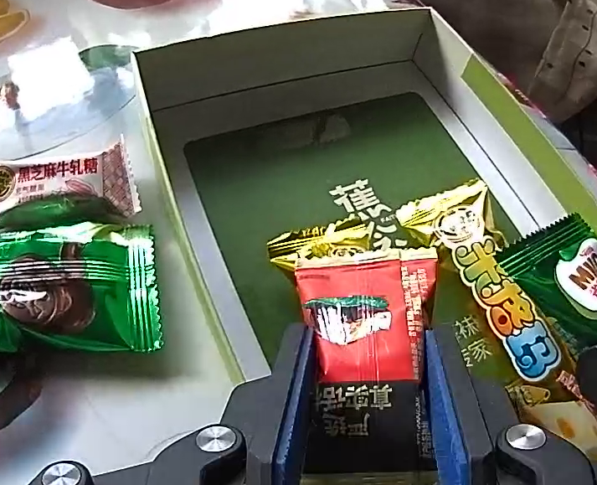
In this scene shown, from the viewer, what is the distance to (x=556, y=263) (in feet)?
0.477

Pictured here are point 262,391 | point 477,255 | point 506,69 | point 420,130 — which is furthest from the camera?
point 506,69

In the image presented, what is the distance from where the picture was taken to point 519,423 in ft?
0.263

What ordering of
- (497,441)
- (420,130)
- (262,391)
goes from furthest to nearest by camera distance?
(420,130), (262,391), (497,441)

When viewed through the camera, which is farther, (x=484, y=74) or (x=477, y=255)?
(x=484, y=74)

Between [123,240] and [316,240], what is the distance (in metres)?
0.070

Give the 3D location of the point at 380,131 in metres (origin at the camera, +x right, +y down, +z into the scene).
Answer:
(0.037, -0.050, 0.227)

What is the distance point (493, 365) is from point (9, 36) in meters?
0.298

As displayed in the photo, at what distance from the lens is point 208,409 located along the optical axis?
0.526ft

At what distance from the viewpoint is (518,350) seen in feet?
0.511

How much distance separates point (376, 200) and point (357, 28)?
0.085 m

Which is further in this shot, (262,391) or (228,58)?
(228,58)

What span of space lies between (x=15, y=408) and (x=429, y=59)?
0.240m

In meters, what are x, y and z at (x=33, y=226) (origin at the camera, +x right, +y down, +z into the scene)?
(-0.100, -0.004, 0.175)

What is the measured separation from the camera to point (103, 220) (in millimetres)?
184

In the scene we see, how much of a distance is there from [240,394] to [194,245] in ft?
0.325

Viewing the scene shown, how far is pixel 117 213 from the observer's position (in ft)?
0.610

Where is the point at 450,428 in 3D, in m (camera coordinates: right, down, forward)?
(0.026, 0.033, 0.083)

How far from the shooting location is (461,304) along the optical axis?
18.0 centimetres

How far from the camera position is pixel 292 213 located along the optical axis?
0.656 feet

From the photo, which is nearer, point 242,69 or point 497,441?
point 497,441

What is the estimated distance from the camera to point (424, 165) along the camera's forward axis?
0.219m

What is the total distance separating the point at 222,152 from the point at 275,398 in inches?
5.43
